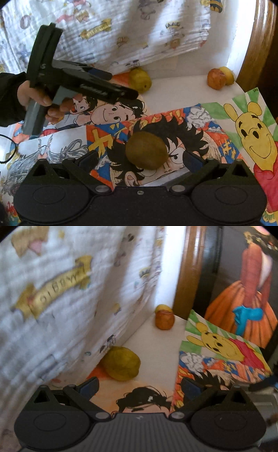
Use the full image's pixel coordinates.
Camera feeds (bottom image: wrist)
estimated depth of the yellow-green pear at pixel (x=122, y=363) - 7.6 inches.
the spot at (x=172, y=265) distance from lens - 15.1 inches.
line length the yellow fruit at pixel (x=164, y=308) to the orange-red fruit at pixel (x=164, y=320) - 2.8 inches.
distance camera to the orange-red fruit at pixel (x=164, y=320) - 14.4 inches.
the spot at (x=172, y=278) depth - 16.2 inches.
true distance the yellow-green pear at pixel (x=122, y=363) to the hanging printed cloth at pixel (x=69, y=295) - 5.2 inches.
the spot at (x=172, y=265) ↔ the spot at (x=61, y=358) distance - 17.9 inches.
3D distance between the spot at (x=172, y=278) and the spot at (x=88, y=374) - 16.7 inches.
